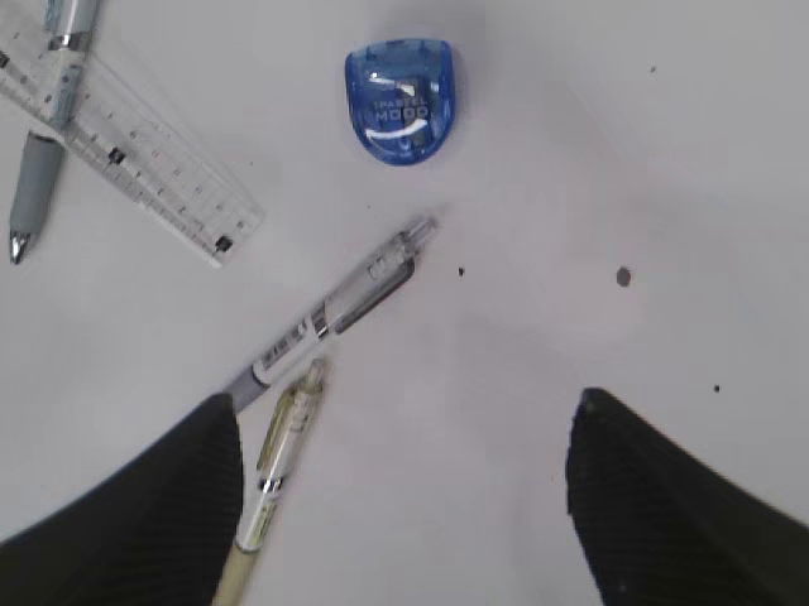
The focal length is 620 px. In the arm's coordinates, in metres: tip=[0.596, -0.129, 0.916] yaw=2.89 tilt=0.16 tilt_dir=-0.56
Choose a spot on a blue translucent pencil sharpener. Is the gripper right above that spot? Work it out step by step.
Blue translucent pencil sharpener: at (400, 85)
Spot straight below the gripper: (443, 226)
Gap right in the picture ≈ -0.015 m
Gap up in the picture ≈ 0.052 m
Picture right, in the arm's axes = (cos(yaw), sin(yaw)) = (cos(2.89), sin(2.89)) = (-0.969, 0.249)
Picture up, in the arm's axes = (-sin(yaw), cos(yaw)) = (-0.249, -0.969)
Move = gap right × picture right + gap up × picture up = -0.015 × (-0.969, 0.249) + 0.052 × (-0.249, -0.969) = (0.002, -0.054) m
Goal = tip + move = (0.596, -0.129) + (0.002, -0.054) = (0.598, -0.183) m
Length of the move = √(0.002² + (-0.054)²) = 0.054 m
Lined up (within 0.02 m)? 0.054 ≥ 0.02, so no
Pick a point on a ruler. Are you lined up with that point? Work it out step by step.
Ruler: at (116, 133)
Spot straight below the gripper: (443, 226)
Gap right in the picture ≈ -0.126 m
Gap up in the picture ≈ 0.032 m
Picture right, in the arm's axes = (cos(yaw), sin(yaw)) = (cos(2.89), sin(2.89)) = (-0.969, 0.249)
Picture up, in the arm's axes = (-sin(yaw), cos(yaw)) = (-0.249, -0.969)
Move = gap right × picture right + gap up × picture up = -0.126 × (-0.969, 0.249) + 0.032 × (-0.249, -0.969) = (0.114, -0.062) m
Goal = tip + move = (0.596, -0.129) + (0.114, -0.062) = (0.710, -0.191) m
Length of the move = √(0.114² + (-0.062)²) = 0.130 m
Lined up (within 0.02 m)? 0.130 ≥ 0.02, so no
